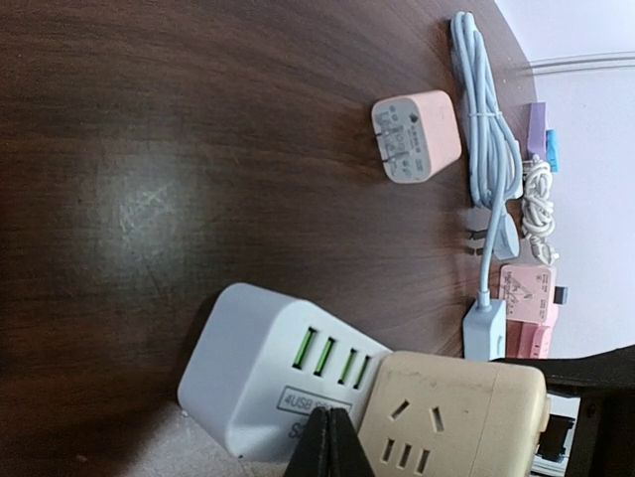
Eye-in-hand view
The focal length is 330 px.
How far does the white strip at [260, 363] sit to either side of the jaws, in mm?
Left: 18 mm.
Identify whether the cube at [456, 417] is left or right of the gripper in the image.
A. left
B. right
B
